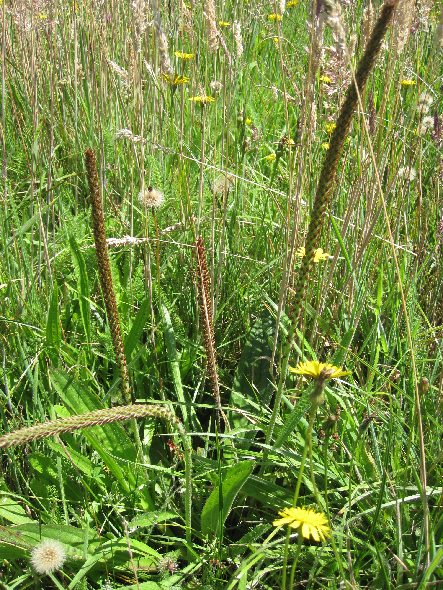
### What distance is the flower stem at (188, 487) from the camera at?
33 cm

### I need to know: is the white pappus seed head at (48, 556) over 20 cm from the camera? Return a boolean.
true

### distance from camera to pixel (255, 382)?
45 cm

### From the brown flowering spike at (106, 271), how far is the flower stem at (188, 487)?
13 cm

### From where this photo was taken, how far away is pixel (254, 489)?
37 cm

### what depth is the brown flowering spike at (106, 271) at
33 cm

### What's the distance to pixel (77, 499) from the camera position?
38 cm

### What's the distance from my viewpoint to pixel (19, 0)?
48 cm

